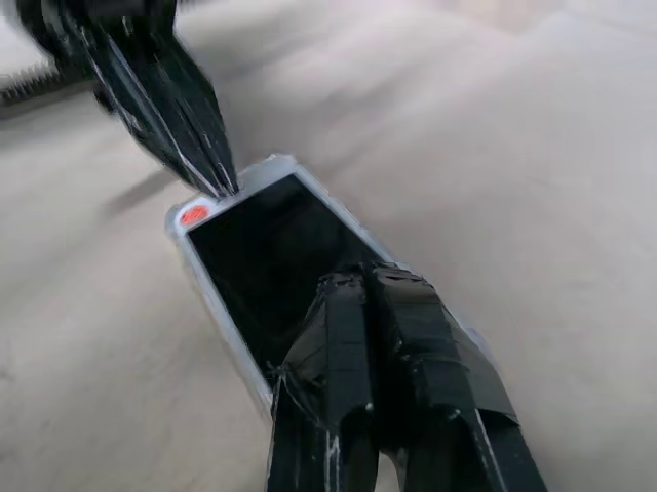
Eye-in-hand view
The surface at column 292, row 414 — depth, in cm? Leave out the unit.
5.9
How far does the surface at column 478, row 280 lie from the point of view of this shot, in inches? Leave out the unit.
5.0
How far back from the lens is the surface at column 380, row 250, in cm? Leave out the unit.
13.9
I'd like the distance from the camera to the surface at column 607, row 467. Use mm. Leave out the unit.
92
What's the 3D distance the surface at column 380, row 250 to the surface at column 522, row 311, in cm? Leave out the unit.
4.7
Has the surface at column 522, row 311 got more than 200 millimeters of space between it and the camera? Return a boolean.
False
